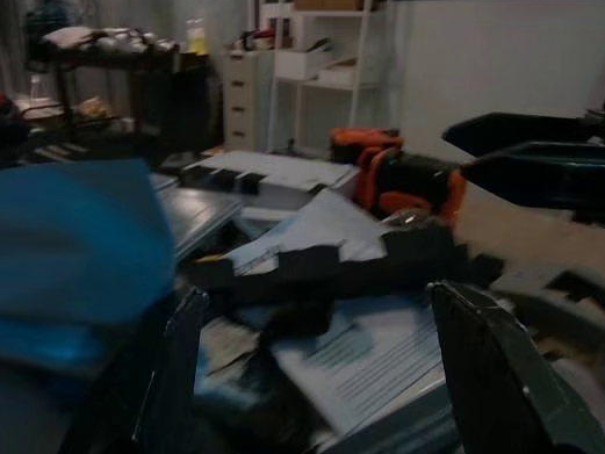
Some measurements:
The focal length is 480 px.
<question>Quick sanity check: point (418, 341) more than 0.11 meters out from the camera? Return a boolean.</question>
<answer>True</answer>
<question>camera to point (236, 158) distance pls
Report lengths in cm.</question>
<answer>~60.1 centimeters.</answer>
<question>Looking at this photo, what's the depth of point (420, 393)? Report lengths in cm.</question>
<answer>~19.6 centimeters.</answer>
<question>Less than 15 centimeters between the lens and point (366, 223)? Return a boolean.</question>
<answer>False</answer>
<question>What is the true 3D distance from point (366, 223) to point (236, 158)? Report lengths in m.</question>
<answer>~0.330 meters.</answer>
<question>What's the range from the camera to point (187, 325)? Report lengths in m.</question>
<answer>~0.091 meters.</answer>
